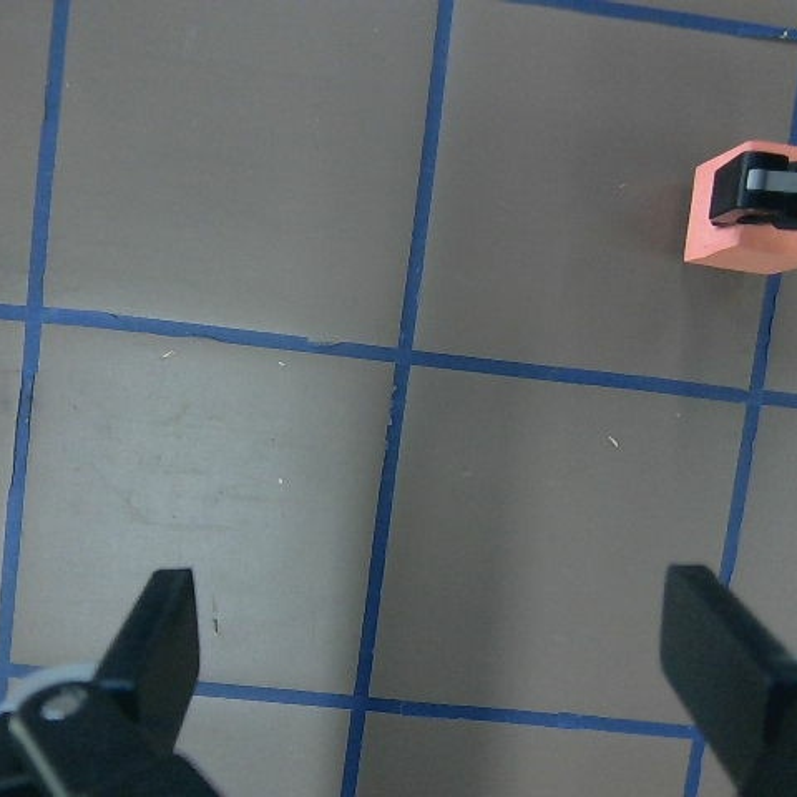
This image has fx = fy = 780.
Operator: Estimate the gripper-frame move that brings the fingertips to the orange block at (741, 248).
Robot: Travel 19.6 centimetres right, 6.2 centimetres up and 31.5 centimetres forward.
